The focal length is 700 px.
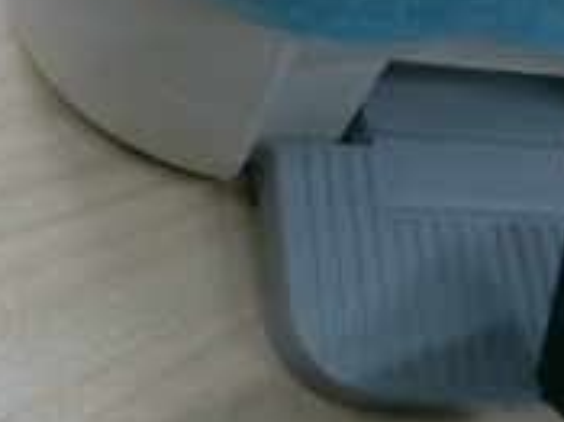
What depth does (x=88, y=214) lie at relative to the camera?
11.3 centimetres

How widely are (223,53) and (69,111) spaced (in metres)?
0.047

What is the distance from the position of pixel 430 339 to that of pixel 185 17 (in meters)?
0.051

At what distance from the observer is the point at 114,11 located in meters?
0.086

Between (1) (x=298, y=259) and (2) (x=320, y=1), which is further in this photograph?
(1) (x=298, y=259)

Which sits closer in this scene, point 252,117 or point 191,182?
point 252,117

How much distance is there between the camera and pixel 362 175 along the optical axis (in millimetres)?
108

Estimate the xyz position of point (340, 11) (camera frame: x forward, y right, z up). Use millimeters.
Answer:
(73, 6, 20)

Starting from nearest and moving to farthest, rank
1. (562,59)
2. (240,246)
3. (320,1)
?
(320,1), (562,59), (240,246)

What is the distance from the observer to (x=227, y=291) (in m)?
0.114

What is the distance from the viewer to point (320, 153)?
0.369 ft

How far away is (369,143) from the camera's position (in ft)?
0.368

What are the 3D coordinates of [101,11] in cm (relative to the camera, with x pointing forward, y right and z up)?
(8.7, -2.3, 2.6)

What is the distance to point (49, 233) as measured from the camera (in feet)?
0.360

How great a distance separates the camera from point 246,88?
9.3cm

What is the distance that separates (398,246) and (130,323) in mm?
41

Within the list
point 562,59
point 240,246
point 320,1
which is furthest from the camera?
point 240,246

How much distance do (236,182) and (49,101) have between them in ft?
0.121

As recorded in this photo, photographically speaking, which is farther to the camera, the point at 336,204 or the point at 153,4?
the point at 336,204

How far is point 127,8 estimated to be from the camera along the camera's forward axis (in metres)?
0.084

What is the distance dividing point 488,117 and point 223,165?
40 mm

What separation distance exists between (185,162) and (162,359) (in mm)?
31

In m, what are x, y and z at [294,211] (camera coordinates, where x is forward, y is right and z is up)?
(0.109, 0.001, 0.000)
